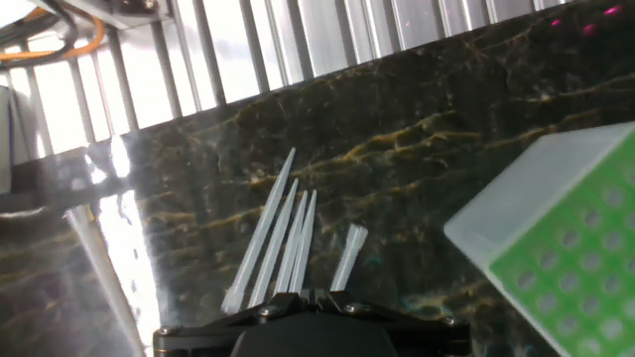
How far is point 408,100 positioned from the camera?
0.381m

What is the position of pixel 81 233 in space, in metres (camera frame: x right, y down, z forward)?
(-0.209, 0.052, 0.395)

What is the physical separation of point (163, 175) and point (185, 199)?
0.029 meters

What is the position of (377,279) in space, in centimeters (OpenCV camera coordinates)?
(4.9, 9.1, 38.8)

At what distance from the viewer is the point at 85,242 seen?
395mm

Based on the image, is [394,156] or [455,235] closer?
[455,235]

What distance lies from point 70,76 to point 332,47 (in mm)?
229

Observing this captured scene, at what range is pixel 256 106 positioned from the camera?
386mm

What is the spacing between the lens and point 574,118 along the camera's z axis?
0.376 metres

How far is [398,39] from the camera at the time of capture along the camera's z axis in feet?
1.247

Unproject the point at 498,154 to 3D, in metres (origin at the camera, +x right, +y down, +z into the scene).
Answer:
(0.151, -0.017, 0.380)

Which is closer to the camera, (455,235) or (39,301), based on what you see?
(455,235)

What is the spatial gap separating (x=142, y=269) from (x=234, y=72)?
0.190 metres

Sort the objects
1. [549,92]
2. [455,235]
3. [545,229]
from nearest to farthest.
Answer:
[545,229], [455,235], [549,92]

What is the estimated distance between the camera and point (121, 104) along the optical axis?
0.391 meters

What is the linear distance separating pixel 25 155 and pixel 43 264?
3.83 inches

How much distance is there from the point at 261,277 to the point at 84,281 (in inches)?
6.17

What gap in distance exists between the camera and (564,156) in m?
0.299

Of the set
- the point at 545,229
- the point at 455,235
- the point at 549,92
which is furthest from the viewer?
the point at 549,92

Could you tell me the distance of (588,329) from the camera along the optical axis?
25.2 cm

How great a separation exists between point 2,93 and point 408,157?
13.84 inches

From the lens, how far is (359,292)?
1.275ft

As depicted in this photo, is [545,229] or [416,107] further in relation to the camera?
[416,107]
